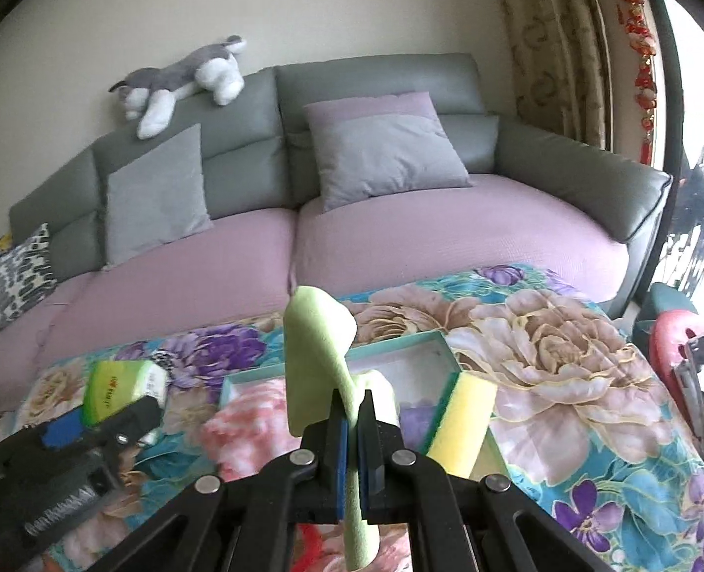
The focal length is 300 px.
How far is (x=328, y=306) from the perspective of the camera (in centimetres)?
13.3

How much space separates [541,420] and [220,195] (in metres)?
0.969

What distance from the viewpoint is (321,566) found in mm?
131

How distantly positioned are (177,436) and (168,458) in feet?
0.096

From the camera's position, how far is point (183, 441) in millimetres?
259

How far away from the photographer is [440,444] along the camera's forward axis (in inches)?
5.12

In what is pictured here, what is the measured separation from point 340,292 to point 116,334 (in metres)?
0.441

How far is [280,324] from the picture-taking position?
0.404 meters

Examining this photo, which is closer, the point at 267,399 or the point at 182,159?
the point at 267,399

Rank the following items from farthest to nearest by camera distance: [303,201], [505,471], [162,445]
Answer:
[303,201] → [162,445] → [505,471]

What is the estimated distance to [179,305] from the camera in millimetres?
496

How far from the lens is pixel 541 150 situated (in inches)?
30.80

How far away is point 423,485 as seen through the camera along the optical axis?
0.061 meters

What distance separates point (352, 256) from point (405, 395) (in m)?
0.315

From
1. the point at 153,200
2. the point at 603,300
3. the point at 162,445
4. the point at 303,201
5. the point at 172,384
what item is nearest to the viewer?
the point at 162,445

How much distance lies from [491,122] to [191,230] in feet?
3.582

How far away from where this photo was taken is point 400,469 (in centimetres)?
6.9

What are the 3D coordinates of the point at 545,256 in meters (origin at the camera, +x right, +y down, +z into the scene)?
(0.356, -0.064, 0.480)

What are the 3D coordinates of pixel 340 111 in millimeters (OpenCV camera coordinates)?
(-32, -510, 779)

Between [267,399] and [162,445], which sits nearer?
[267,399]

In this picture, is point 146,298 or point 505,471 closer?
point 505,471

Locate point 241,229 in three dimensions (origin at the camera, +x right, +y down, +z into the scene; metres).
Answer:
(-0.287, -0.151, 0.750)

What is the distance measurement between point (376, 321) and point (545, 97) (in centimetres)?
142.4
